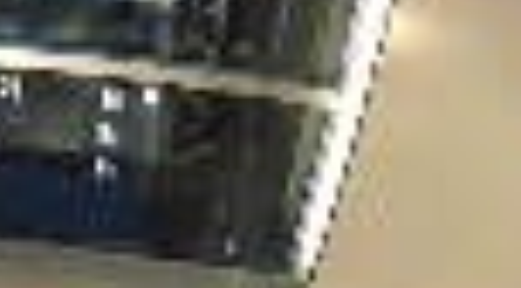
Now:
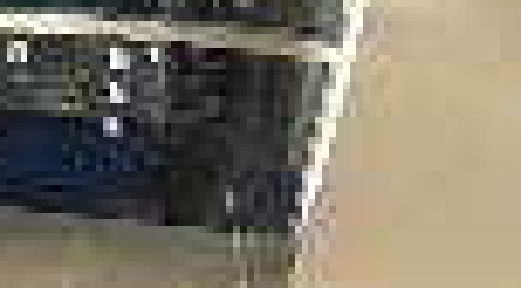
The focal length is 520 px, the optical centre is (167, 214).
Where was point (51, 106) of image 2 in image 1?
[48, 144]
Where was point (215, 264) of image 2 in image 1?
out of view
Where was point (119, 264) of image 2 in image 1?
out of view
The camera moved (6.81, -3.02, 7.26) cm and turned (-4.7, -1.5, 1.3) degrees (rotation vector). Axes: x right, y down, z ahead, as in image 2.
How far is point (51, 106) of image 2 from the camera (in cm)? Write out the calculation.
Match in image 1: (48, 144)
Lens distortion: small
Without the rotation = (48, 144) rotated by (4.7, 1.5, -1.3) degrees = (59, 103)
Disparity in x = 59 - 51 = 8 px, too small to triangulate
Depth by eye ≈ 327.9 cm
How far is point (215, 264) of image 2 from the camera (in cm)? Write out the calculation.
Match in image 1: out of view, so can't triangulate
Depth by eye ≈ 189.2 cm
